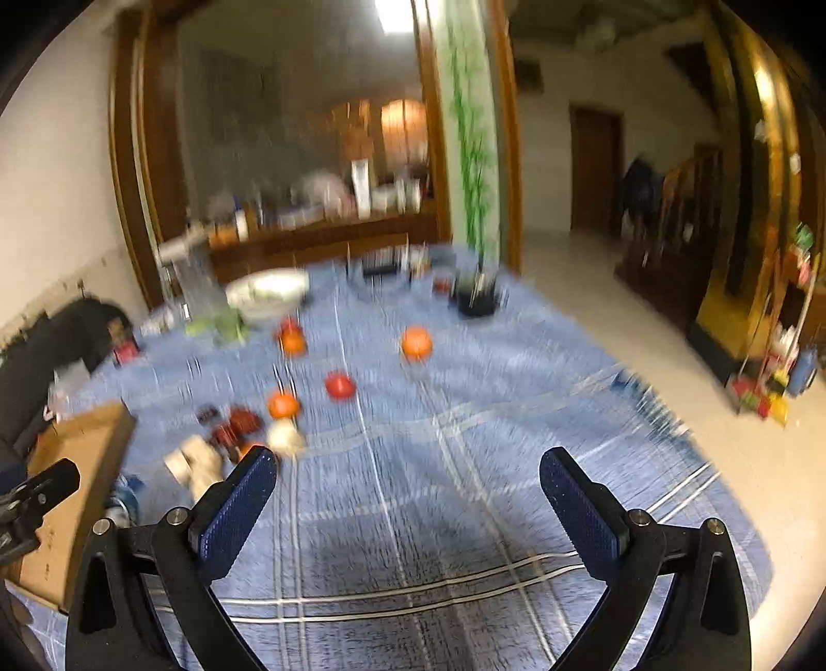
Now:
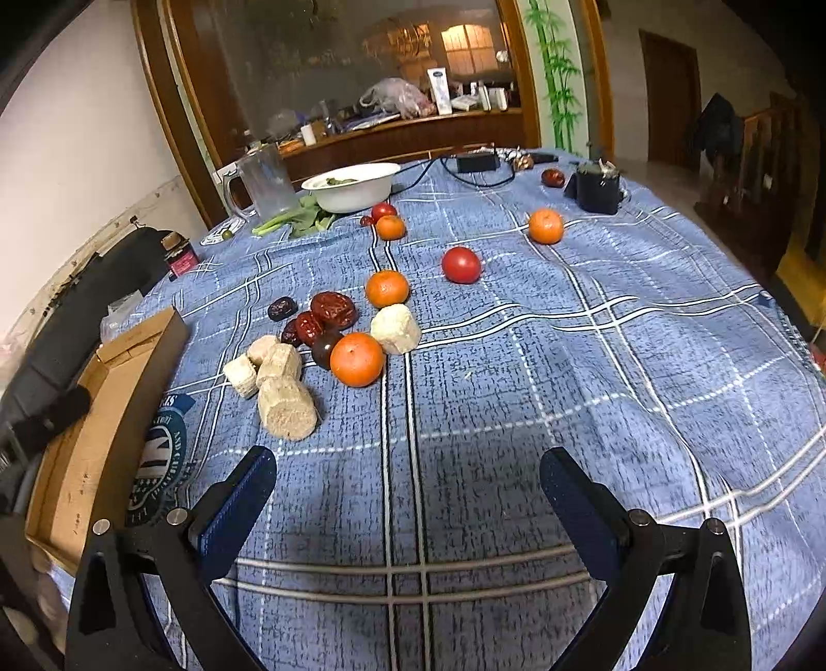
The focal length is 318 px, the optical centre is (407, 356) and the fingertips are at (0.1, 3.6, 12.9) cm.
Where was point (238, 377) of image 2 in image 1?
[177, 468]
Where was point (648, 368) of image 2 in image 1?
[479, 464]
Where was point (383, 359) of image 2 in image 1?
[277, 462]
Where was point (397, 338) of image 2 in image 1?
[287, 448]
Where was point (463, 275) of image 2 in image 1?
[341, 395]
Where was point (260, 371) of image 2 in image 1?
[192, 466]
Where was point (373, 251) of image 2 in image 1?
[277, 369]
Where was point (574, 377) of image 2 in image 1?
[404, 477]
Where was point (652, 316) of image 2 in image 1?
[489, 422]
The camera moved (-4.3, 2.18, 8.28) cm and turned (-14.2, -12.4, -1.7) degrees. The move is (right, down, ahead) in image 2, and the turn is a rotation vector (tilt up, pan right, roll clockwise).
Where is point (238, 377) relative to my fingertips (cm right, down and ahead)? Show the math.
In image 1: (177, 468)
Lens distortion: too large to triangulate
Depth by eye ≈ 20.1 cm
Right of the camera ≈ -11.9 cm
Down from the camera ≈ 1.5 cm
Offset = (right, down, depth) - fingertips = (-11.9, 1.5, 20.1) - (0.1, 3.6, 12.9) = (-12.0, -2.1, 7.2) cm
Would the fingertips close on that exact spot? no
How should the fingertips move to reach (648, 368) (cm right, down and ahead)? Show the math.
In image 1: (479, 464)
Lens distortion: too large to triangulate
Depth by eye ≈ 15.7 cm
Right of the camera ≈ 15.0 cm
Down from the camera ≈ 0.8 cm
Offset = (right, down, depth) - fingertips = (15.0, 0.8, 15.7) - (0.1, 3.6, 12.9) = (14.9, -2.8, 2.8) cm
Would the fingertips close on that exact spot? no
